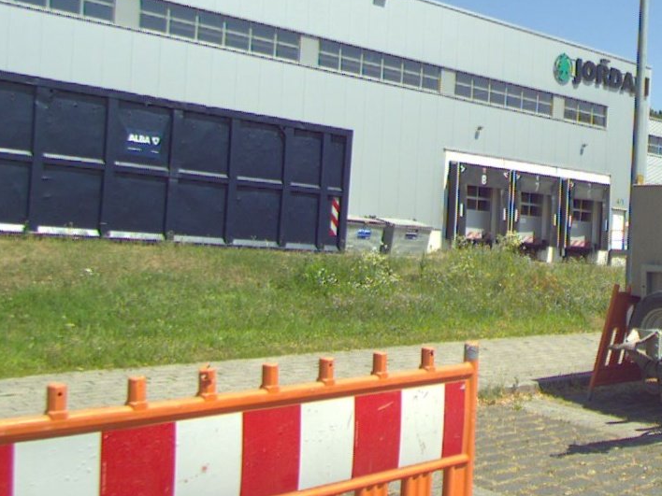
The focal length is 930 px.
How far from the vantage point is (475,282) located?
14.7m

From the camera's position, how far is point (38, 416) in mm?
6723

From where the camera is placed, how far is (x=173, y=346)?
9580 millimetres

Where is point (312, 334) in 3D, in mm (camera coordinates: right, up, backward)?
(-178, -947, -10716)

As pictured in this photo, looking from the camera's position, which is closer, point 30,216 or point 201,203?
point 30,216

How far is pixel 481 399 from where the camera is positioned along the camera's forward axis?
26.2 ft

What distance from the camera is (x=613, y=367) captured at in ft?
27.5

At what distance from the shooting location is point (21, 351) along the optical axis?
928 centimetres

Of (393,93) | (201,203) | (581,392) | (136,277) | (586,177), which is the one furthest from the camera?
(586,177)

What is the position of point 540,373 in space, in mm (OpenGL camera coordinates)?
(2032, -1169, -8768)

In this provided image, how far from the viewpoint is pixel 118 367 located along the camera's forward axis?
881 cm

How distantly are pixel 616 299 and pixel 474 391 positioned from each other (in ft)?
5.02

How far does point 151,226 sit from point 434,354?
7.19 metres

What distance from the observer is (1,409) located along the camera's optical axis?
7055 mm

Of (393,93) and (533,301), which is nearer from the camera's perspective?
(533,301)

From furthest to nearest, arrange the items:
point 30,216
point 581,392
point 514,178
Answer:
1. point 514,178
2. point 30,216
3. point 581,392

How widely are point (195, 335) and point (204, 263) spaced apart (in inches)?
141

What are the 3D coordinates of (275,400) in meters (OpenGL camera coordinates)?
(-0.41, -1.14, -7.36)

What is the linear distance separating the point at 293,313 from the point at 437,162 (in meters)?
30.7

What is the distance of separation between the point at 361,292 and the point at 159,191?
4587mm

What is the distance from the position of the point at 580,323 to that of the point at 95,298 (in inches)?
252

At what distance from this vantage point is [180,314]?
11.5m

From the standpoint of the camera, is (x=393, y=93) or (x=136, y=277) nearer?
(x=136, y=277)
